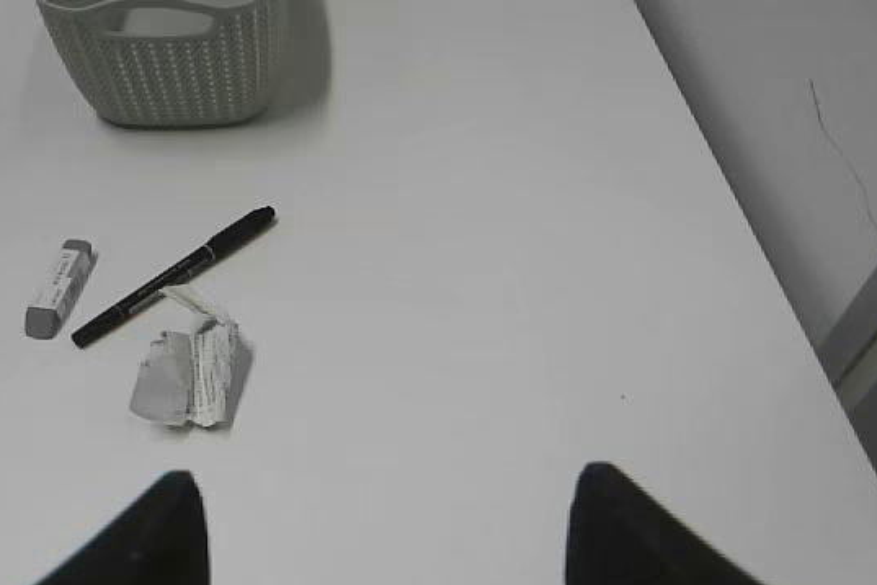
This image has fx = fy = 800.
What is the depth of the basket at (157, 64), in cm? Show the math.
True span: about 13.1 cm
Edge pixels: (64, 63), (281, 63)
Span in the image = 281 - 64 = 217 px
Depth = focal length * true span / span in the image = 800 * 13.1 / 217 = 48.3 cm
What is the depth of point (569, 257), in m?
0.469
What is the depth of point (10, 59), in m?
0.576
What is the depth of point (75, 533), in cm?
35.7
